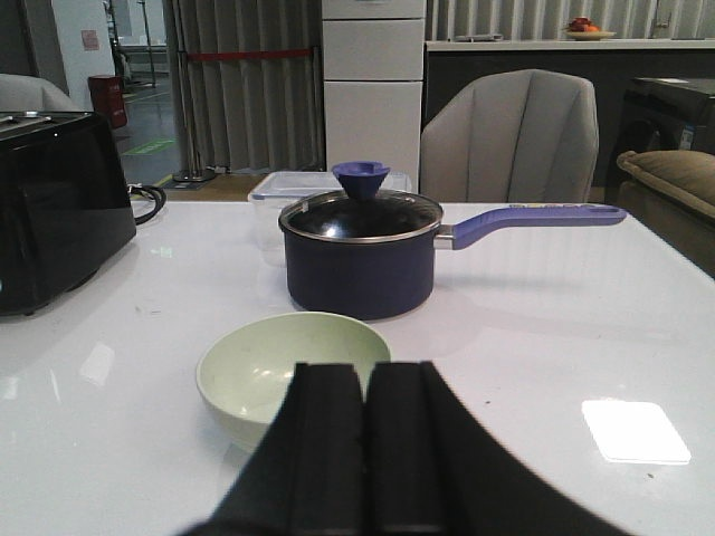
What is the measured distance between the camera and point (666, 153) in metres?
1.54

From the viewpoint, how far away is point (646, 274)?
0.65 metres

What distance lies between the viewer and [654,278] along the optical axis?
63.4cm

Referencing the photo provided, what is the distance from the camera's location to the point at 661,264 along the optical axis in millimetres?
675

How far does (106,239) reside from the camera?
0.67 metres

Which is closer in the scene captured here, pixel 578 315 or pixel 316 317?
pixel 316 317

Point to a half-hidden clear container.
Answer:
(285,185)

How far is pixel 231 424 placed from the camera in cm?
33.9

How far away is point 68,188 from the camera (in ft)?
1.95

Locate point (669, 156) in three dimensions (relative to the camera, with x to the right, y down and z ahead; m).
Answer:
(0.861, -0.268, 1.513)

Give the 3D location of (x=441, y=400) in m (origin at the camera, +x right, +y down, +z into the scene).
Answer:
(0.016, 0.027, 0.101)

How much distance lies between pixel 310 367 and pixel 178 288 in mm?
545

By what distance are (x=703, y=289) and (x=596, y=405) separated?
283 mm

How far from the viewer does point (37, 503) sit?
341 millimetres

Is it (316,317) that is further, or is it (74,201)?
(74,201)

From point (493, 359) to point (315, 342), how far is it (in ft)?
0.52

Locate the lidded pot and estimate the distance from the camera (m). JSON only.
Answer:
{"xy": [360, 252], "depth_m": 0.507}

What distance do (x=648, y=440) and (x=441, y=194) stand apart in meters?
1.29
